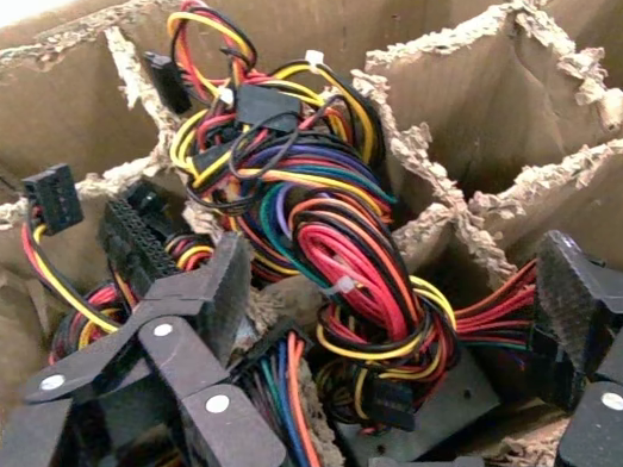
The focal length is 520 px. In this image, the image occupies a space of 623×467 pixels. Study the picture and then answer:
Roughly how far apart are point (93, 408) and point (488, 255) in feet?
0.50

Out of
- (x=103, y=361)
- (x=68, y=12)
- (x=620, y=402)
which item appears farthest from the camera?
(x=68, y=12)

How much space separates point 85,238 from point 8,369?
57 mm

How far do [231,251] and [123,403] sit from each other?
4.8 centimetres

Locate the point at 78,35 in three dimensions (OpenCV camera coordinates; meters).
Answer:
(-0.106, -0.091, 0.246)

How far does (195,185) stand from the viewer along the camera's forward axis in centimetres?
18.9

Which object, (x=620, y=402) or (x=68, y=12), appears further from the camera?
(x=68, y=12)

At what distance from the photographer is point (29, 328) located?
23.5cm

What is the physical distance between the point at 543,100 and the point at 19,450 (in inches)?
10.28

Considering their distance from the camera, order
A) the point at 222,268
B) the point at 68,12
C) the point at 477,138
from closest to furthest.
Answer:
the point at 222,268, the point at 68,12, the point at 477,138

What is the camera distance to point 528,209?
0.21 m

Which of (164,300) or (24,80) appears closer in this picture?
(164,300)

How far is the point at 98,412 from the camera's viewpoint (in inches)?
3.89

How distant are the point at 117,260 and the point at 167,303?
98 millimetres

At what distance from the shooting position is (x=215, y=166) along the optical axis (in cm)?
18.5

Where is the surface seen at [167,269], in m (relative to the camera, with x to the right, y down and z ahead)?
(-0.052, 0.013, 0.196)

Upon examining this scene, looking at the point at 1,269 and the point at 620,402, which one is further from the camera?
the point at 1,269

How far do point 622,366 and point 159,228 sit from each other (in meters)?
0.17

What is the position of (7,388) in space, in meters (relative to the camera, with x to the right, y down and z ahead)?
(-0.112, 0.058, 0.204)

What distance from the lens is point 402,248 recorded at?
20.4 centimetres

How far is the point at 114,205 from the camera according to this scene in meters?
0.21

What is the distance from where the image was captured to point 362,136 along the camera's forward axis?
0.735 feet

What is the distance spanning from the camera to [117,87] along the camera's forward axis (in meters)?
0.27
